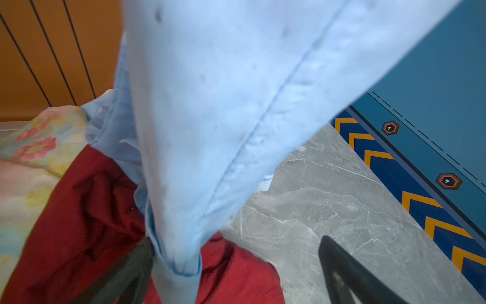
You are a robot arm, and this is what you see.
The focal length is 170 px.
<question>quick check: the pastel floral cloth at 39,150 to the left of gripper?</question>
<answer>Yes</answer>
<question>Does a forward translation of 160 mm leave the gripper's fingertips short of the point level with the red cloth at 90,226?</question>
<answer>No</answer>
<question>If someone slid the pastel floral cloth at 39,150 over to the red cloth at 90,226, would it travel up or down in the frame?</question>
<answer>down</answer>
